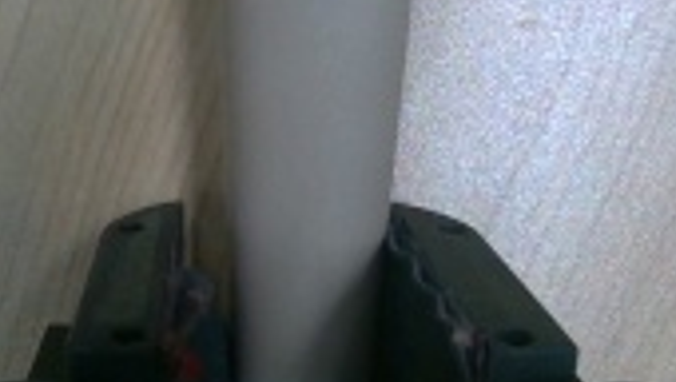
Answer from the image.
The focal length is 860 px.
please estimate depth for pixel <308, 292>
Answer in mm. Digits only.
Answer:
82
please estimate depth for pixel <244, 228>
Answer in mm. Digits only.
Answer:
82
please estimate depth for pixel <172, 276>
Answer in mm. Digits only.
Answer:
81
